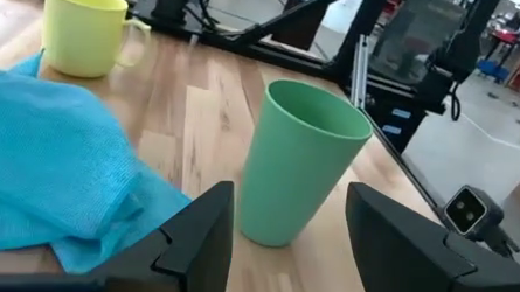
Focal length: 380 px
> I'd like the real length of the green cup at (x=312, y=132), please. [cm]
13.2
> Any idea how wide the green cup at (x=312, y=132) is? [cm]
6.9
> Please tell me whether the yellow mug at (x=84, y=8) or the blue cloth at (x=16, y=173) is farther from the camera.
yellow mug
